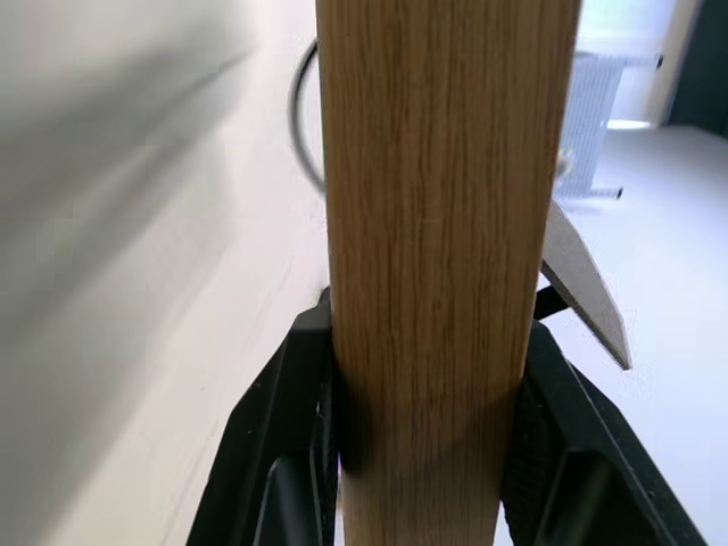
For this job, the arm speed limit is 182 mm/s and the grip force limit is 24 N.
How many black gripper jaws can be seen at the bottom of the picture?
There are two black gripper jaws.
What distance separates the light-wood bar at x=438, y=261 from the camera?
63 mm
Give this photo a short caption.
Wooden bar between black gripper jaws
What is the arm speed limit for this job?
The arm speed limit is 182 mm/s.
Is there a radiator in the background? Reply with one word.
Yes
